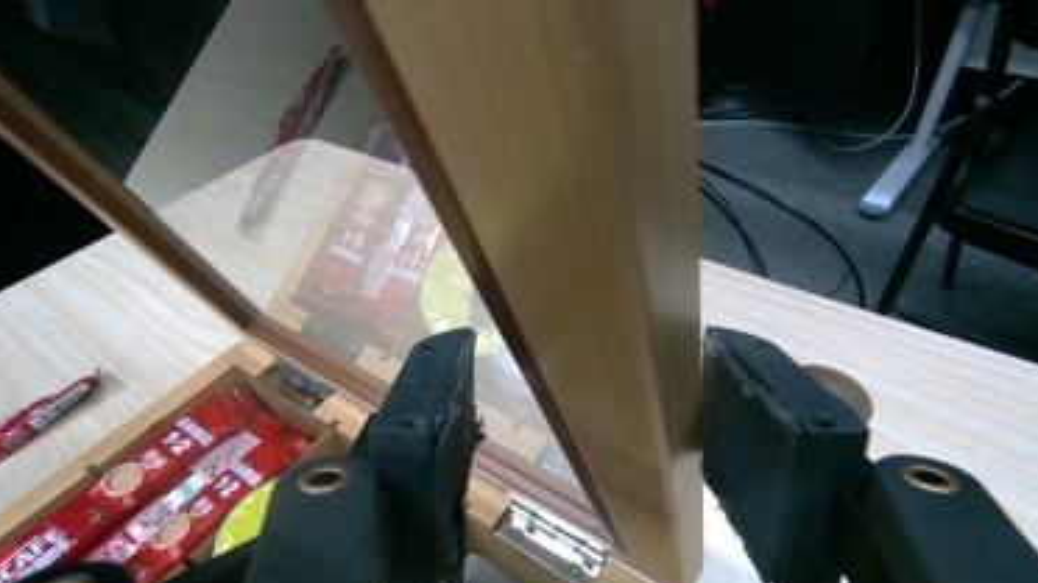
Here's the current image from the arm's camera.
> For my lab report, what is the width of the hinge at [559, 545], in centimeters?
It's about 1.6 centimeters across.
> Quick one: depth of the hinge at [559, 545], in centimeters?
About 20.4 centimeters.
